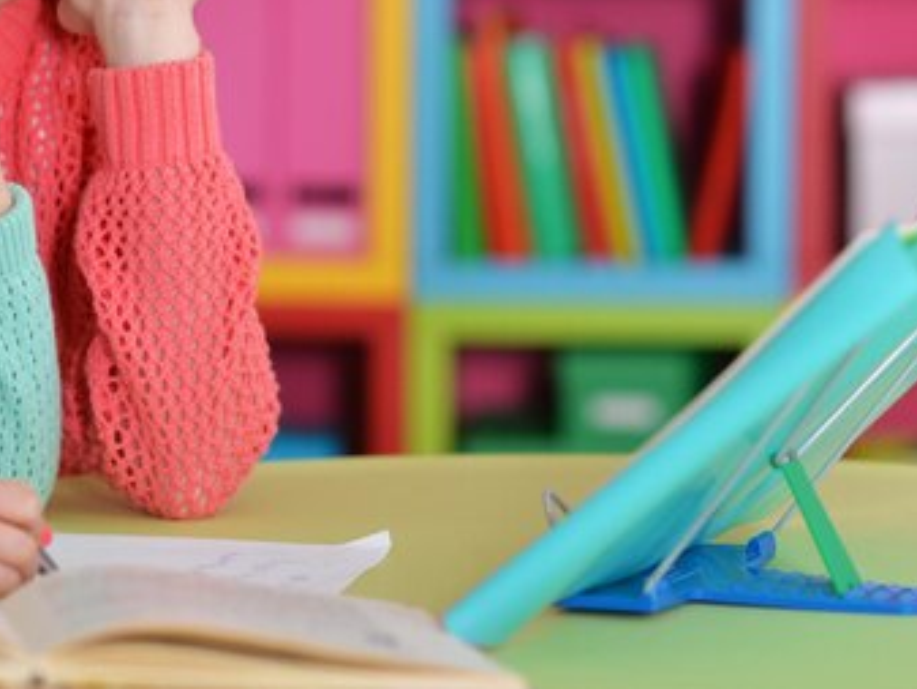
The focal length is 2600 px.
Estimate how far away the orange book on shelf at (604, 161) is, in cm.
311.7
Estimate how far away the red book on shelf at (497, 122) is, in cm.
313.1
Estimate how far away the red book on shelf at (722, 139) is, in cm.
315.8
